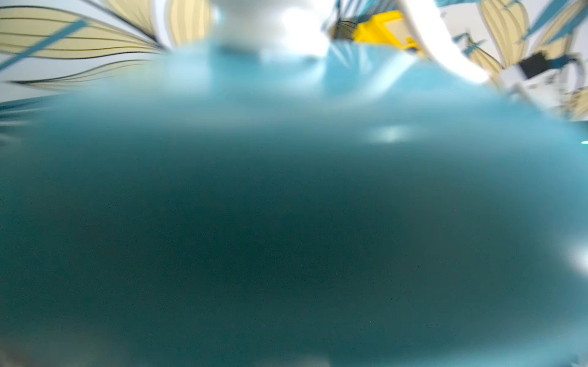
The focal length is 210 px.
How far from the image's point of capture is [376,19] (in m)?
0.475

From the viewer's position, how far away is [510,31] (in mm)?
453

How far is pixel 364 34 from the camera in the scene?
0.483 meters

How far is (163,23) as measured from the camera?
1.090 ft

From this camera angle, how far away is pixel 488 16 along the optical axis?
468 millimetres

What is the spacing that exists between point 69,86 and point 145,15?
15.9 cm

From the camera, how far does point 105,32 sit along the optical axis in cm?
29.8

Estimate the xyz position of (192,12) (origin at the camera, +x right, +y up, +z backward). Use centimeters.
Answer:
(-17.0, 26.8, -34.5)

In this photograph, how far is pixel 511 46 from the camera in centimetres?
46.0

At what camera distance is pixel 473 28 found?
0.493m

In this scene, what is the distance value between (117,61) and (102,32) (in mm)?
42

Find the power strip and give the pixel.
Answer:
[544,89]

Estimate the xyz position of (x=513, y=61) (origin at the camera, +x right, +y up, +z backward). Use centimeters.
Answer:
(50.0, 25.7, -46.6)
